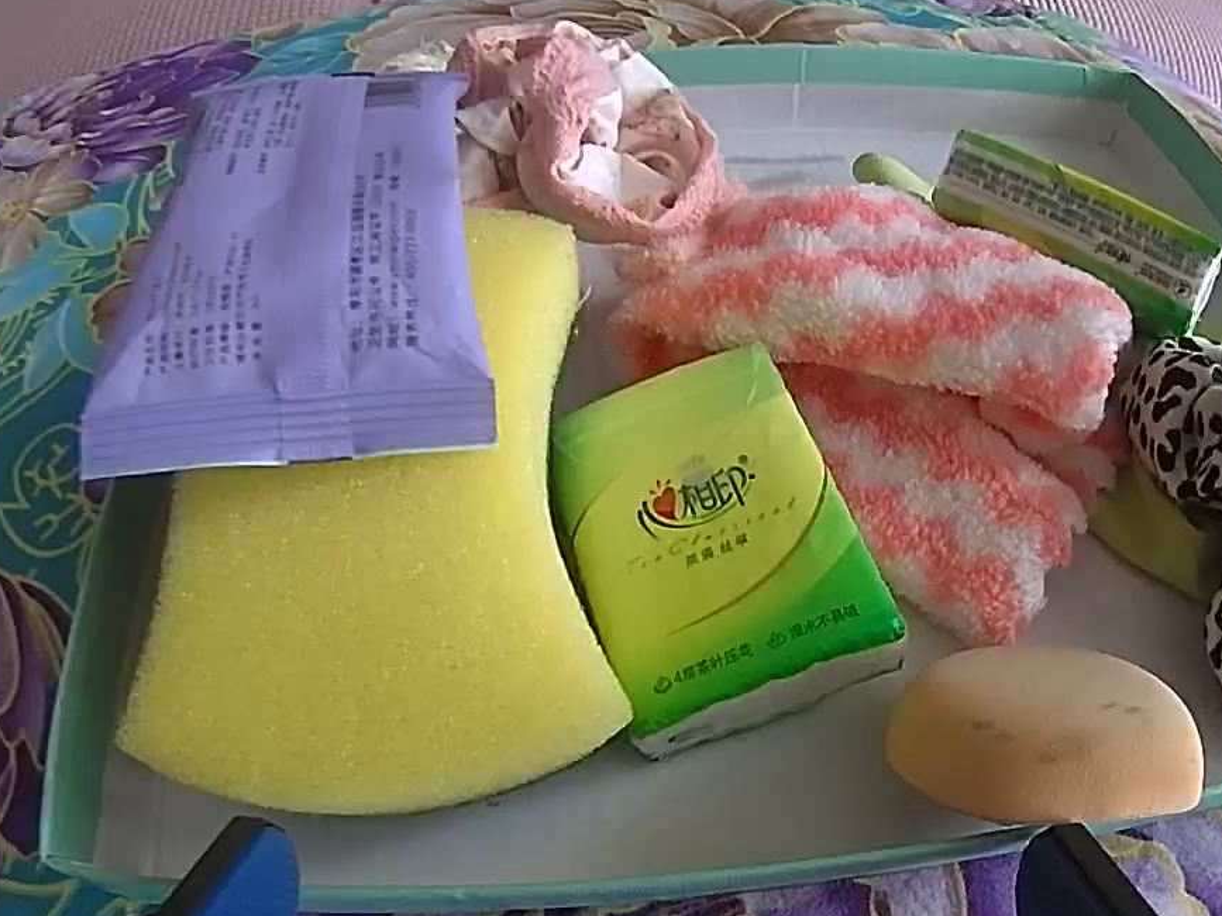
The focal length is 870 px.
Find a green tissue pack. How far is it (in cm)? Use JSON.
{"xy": [720, 550], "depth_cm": 14.0}
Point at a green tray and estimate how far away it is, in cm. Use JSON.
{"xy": [85, 651], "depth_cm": 13.7}
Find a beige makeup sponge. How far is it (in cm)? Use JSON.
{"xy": [1043, 733], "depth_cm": 11.0}
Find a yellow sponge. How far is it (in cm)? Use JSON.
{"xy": [354, 617], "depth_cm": 11.6}
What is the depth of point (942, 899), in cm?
13.7
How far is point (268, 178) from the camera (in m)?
0.12
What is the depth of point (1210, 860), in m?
0.14
